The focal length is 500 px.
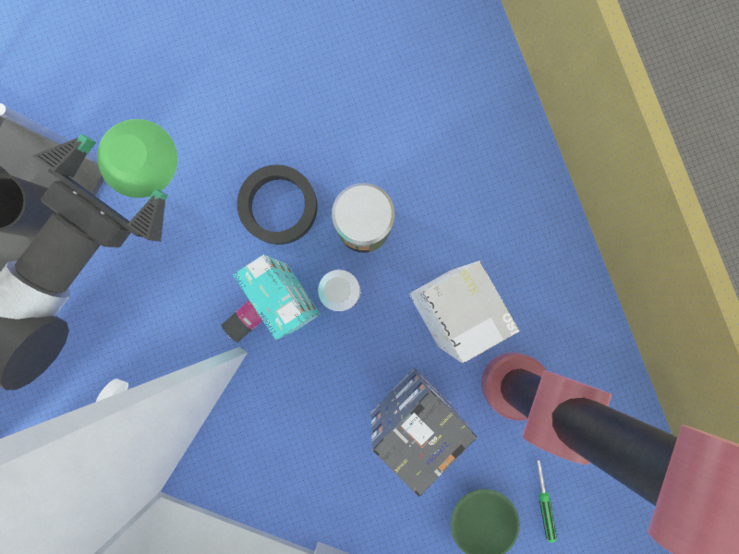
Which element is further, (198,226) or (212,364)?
(198,226)

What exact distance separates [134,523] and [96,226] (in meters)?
0.351

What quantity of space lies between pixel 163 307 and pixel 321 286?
24.3 cm

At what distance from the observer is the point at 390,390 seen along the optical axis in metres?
0.692

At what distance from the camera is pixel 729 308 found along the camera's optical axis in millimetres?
502

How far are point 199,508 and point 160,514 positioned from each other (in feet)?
0.166

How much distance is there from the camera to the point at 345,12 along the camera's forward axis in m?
0.713

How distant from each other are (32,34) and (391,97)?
51.1 cm

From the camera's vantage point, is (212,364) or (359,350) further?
(359,350)

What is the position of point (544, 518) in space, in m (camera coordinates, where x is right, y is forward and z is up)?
(0.234, 0.675, -0.323)

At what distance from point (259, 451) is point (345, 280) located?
0.286 meters

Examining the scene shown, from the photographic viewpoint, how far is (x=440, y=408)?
0.518 meters

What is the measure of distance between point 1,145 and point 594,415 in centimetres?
80.0

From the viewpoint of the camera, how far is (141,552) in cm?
66.9

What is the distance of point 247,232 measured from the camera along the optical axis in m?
0.700

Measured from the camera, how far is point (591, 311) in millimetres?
697

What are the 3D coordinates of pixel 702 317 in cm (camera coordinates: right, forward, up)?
(35.2, 53.4, -4.3)

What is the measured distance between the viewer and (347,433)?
0.689 meters

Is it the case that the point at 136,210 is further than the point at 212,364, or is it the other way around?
the point at 136,210

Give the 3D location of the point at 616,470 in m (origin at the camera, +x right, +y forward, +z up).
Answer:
(0.184, 0.376, -0.144)

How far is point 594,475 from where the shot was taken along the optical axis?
68.8 centimetres
